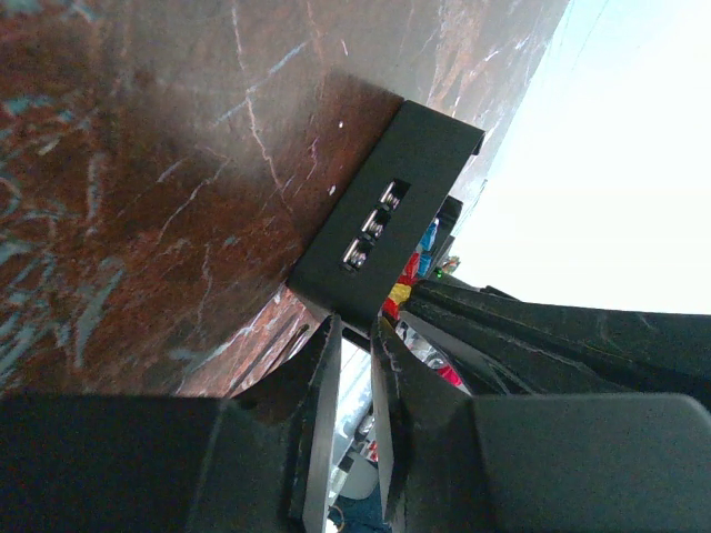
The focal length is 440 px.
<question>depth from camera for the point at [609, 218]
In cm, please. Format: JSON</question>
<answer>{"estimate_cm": 69.3}</answer>
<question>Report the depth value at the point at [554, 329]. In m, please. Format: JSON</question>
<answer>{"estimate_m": 0.133}</answer>
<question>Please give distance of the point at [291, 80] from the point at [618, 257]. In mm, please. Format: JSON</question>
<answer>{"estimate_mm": 774}</answer>
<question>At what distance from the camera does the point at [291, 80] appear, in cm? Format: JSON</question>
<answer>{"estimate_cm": 9.4}</answer>
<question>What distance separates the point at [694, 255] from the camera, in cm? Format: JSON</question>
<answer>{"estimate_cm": 66.9}</answer>
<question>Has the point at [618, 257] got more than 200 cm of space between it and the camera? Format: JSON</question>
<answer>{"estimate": false}</answer>
